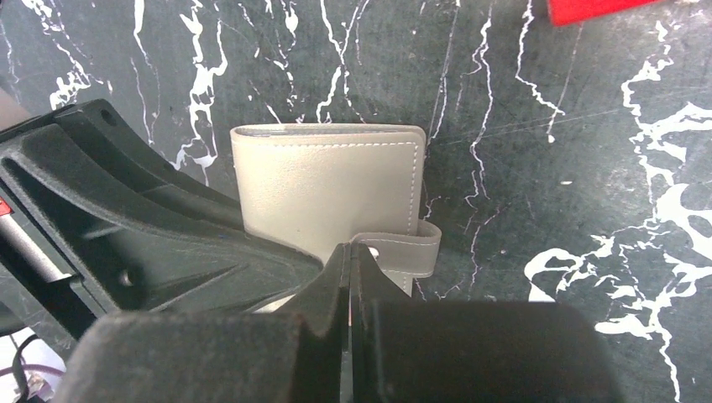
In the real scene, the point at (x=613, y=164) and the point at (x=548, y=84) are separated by 3.6 centimetres, point to point.
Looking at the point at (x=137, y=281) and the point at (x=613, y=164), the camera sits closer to the point at (x=613, y=164).
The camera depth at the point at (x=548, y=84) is 12.3 centimetres.
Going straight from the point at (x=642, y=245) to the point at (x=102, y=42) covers 28.2 centimetres.
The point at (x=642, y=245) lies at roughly 13.1 centimetres from the camera.
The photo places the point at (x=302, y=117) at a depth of 17.0 centimetres.
